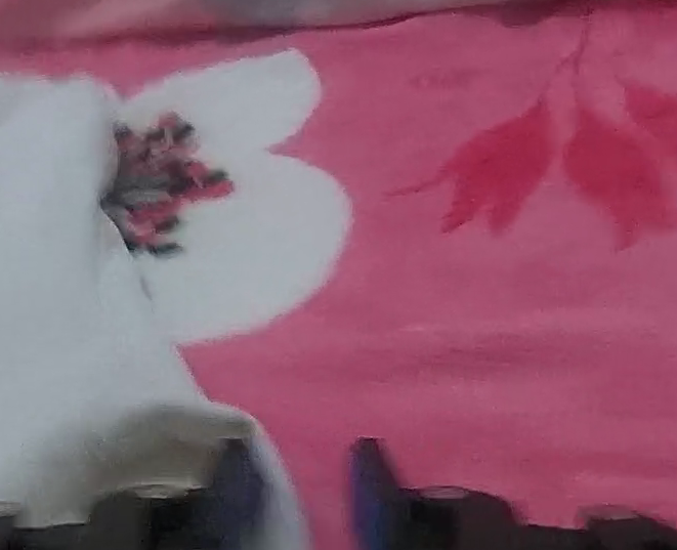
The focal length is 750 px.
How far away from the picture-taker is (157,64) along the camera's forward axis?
1.255 feet

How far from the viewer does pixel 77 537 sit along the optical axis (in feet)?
0.27

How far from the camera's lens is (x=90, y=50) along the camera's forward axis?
412 millimetres

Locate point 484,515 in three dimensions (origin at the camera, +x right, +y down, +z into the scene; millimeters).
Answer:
(19, 30, 91)

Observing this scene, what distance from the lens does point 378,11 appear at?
0.36 m

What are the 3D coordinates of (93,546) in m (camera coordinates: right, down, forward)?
(-0.027, 0.030, 0.079)

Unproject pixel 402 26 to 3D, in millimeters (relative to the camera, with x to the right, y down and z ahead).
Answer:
(32, -122, 362)

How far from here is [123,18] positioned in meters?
0.40

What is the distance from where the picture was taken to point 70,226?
0.855 feet

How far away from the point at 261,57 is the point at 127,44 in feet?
0.30

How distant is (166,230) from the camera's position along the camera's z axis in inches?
10.65

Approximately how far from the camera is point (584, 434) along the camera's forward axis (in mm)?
187

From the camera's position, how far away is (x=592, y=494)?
0.17 m

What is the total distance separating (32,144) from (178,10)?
115 millimetres
